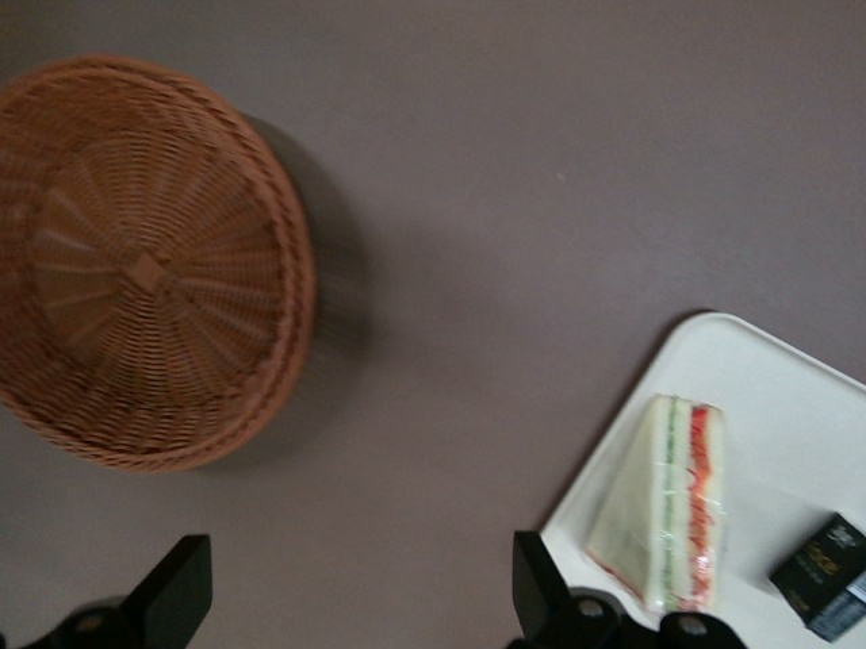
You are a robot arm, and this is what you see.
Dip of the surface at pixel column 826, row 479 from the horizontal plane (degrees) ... 0 degrees
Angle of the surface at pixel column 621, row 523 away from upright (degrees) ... 21 degrees
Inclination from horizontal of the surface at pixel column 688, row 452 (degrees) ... 44 degrees
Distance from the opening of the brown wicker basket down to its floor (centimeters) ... 4.5 centimetres
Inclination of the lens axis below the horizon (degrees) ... 78 degrees
